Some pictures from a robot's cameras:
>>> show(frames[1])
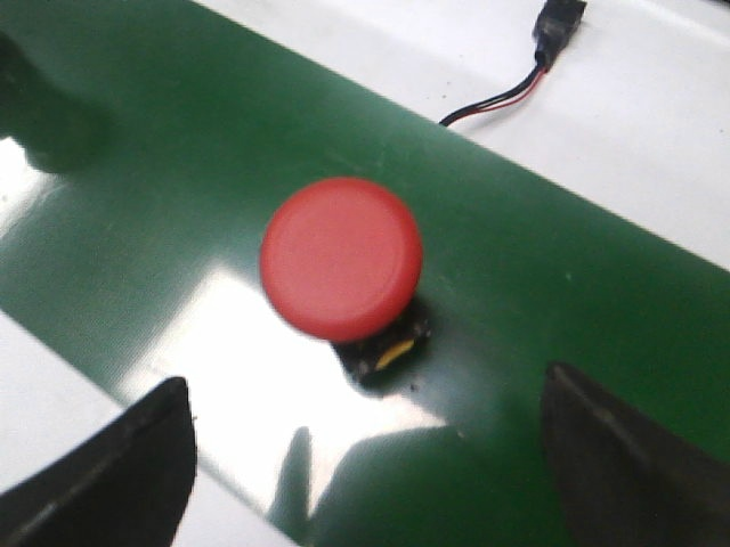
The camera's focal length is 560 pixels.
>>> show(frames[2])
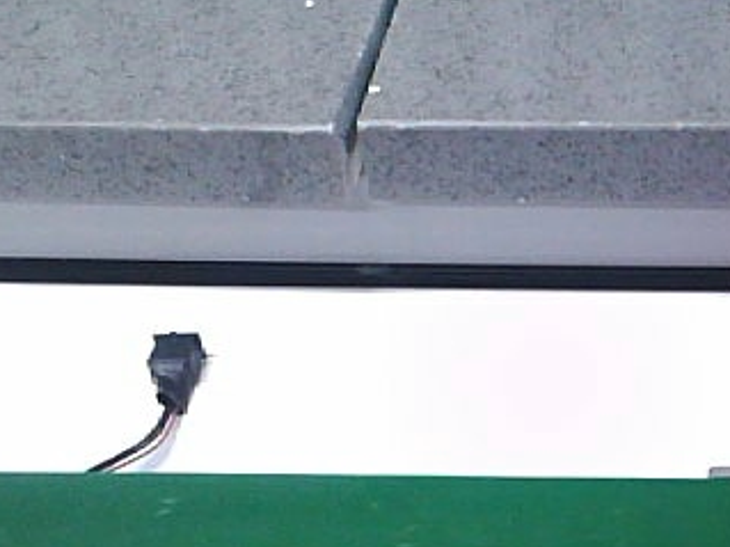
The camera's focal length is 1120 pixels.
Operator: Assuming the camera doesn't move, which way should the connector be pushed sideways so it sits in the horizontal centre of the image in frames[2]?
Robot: right
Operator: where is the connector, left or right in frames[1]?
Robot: right
